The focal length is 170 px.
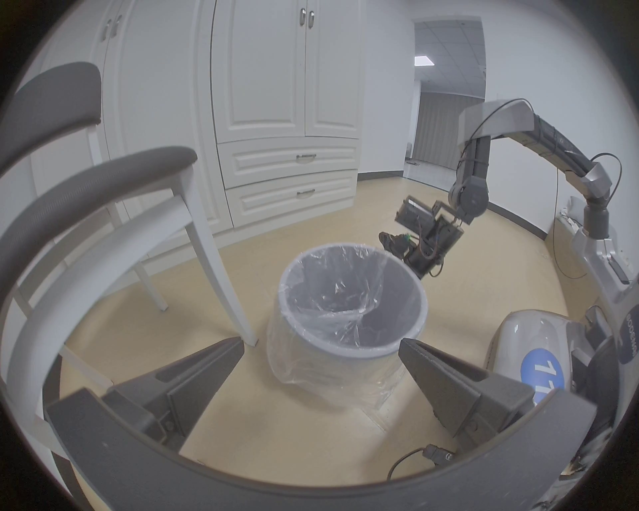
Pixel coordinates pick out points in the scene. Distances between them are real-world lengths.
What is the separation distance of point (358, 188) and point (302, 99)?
110.7 cm

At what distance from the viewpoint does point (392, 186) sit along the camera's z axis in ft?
5.795

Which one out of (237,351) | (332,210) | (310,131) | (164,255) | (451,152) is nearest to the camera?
(237,351)

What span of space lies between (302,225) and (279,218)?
0.441 feet

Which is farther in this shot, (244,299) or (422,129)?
(422,129)

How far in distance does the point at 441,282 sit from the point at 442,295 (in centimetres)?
7.6

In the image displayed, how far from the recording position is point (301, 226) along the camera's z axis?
0.931 m

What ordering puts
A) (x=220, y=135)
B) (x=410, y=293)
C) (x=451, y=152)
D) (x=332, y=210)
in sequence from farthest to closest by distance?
1. (x=451, y=152)
2. (x=332, y=210)
3. (x=220, y=135)
4. (x=410, y=293)

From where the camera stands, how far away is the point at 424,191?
173.9 centimetres

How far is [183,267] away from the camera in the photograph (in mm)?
635

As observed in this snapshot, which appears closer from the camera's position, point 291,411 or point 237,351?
point 237,351

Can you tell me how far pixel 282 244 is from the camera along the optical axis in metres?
0.786

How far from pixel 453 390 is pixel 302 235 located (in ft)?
2.735

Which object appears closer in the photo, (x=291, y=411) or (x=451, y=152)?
(x=291, y=411)

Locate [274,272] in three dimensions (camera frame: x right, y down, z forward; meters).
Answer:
(-0.167, 0.062, 0.628)

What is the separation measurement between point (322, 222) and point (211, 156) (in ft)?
2.087

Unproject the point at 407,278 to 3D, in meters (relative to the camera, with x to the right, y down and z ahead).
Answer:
(0.152, 0.039, 0.276)

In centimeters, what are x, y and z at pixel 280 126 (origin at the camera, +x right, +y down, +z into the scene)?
(-16.8, -55.4, 62.0)

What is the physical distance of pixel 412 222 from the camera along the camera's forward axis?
0.953 feet

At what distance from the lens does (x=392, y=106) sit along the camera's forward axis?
1529mm

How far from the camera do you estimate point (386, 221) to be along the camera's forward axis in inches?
39.55

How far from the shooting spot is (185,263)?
0.658 meters

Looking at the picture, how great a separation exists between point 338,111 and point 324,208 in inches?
21.72
